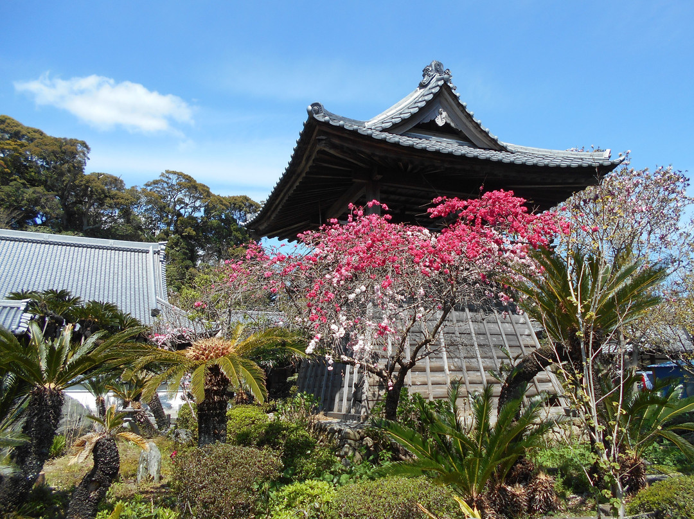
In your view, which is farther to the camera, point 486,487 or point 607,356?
point 607,356

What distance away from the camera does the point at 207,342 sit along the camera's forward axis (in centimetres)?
586

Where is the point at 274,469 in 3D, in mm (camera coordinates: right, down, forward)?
(-872, 2530, 5121)

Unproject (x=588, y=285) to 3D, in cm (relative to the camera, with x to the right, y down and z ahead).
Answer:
(292, 32, 514)

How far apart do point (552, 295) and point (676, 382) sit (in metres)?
2.61

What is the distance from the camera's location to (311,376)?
29.8 feet

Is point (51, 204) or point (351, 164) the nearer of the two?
point (351, 164)

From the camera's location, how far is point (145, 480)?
7328 millimetres

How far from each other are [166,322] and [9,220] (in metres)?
25.9

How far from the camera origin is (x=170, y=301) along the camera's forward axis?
64.3ft

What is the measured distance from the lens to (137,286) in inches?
742

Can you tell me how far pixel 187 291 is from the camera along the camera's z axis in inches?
455

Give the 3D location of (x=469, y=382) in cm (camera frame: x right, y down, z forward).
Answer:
(215, 216, 747)

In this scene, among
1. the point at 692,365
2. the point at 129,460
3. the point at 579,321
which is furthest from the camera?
the point at 692,365

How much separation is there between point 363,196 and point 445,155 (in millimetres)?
1901

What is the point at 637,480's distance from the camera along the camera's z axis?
5109 mm

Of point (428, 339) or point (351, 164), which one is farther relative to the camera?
point (351, 164)

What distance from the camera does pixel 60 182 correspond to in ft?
112

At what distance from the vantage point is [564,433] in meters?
6.65

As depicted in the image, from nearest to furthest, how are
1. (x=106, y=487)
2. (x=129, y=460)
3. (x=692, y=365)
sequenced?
(x=106, y=487) → (x=129, y=460) → (x=692, y=365)

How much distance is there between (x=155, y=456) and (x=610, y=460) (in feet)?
23.0

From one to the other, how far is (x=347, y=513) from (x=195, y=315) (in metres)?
6.41

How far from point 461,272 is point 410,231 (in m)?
1.25
